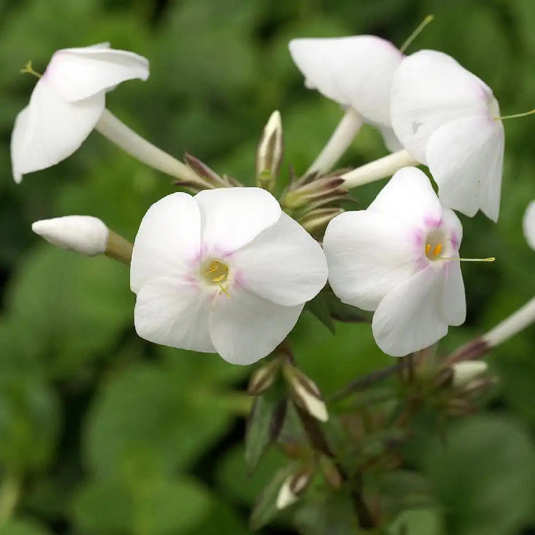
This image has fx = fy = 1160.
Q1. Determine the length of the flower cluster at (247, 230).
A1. 5.6 centimeters or so.

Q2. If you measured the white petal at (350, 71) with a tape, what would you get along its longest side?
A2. That's around 1.4 centimeters.

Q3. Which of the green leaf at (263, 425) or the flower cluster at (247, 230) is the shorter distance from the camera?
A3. The flower cluster is the nearer one.

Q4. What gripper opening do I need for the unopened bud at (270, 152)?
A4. roughly 0.4 centimeters

